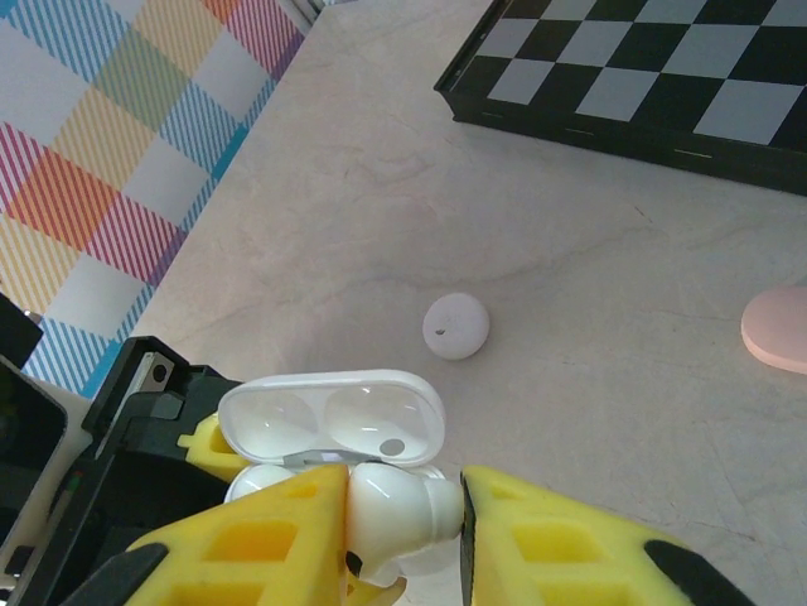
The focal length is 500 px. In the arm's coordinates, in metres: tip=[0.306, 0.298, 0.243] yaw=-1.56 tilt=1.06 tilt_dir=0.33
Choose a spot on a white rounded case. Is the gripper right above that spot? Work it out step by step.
White rounded case: at (455, 326)
Going straight down, the gripper lands at: (405, 491)
Gap right in the picture ≈ -0.071 m (measured parallel to the ground, though from here the point appears right of the landing spot)
Gap up in the picture ≈ 0.146 m
Picture right, in the arm's axes = (cos(yaw), sin(yaw)) = (cos(-1.56), sin(-1.56)) = (0.011, -1.000)
Picture up, in the arm's axes = (-sin(yaw), cos(yaw)) = (1.000, 0.011)
Move = gap right · picture right + gap up · picture up = -0.071 · (0.011, -1.000) + 0.146 · (1.000, 0.011) = (0.145, 0.073) m
Goal = tip + move = (0.306, 0.298) + (0.145, 0.073) = (0.451, 0.371) m
Length of the move = √(0.145² + 0.073²) = 0.162 m
Lined up (within 0.02 m)? 0.162 ≥ 0.02, so no
